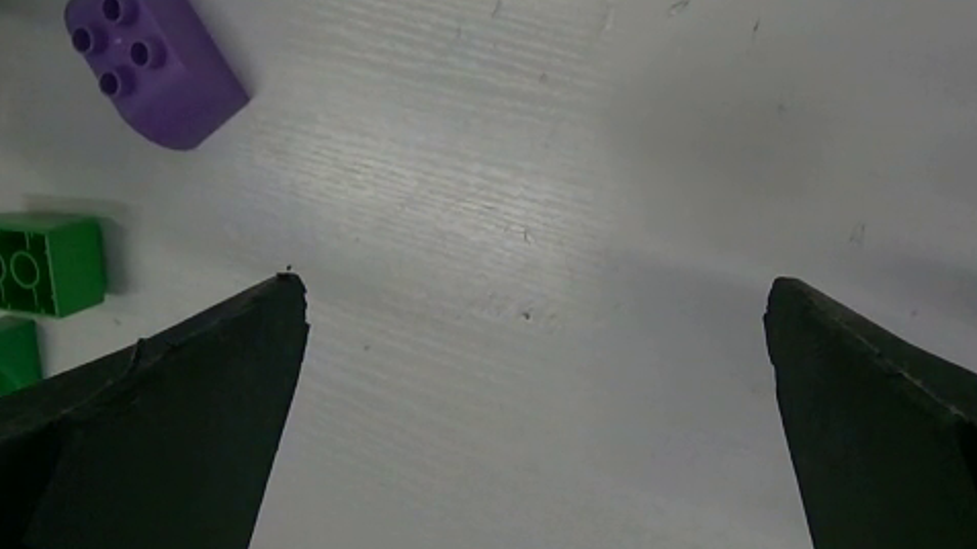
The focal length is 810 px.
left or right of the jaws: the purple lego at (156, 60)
left
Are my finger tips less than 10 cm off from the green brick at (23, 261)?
no
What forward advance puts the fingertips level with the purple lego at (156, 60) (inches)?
4.0 in
